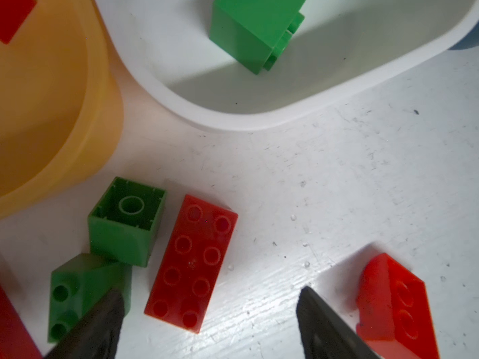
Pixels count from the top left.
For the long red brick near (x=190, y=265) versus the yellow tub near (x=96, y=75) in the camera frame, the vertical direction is down.
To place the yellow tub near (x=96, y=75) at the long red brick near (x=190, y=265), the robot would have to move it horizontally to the right in the image.
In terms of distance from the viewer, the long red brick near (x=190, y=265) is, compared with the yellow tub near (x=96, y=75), farther.
